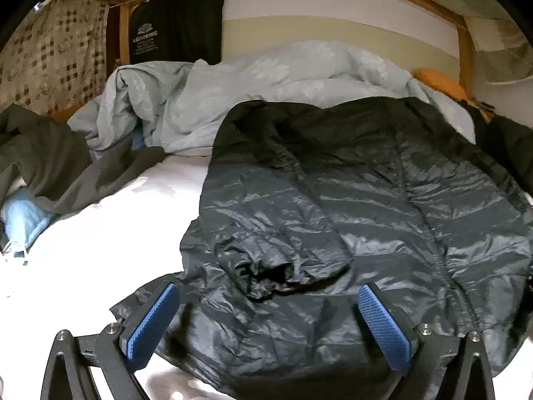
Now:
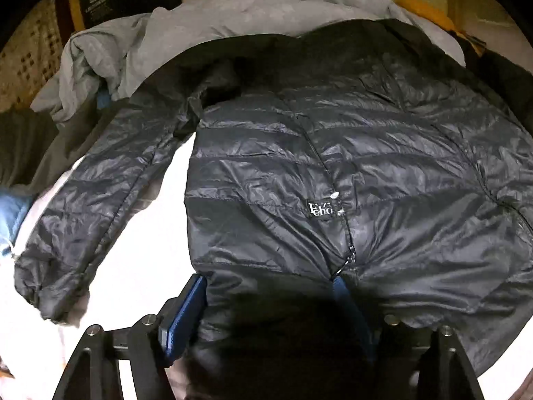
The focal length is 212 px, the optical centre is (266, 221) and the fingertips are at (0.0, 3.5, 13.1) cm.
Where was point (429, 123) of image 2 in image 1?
[415, 206]
